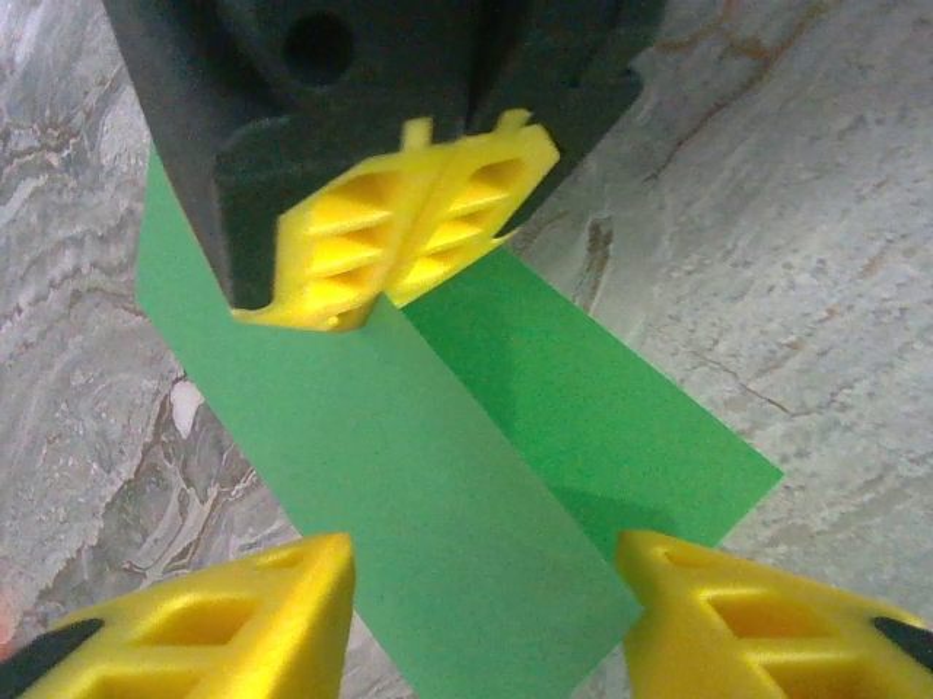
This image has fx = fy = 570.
hand lateral shift for the green sheet at (633, 457): right: 1.1 inches
TCP approach distance the green sheet at (633, 457): 0.9 inches
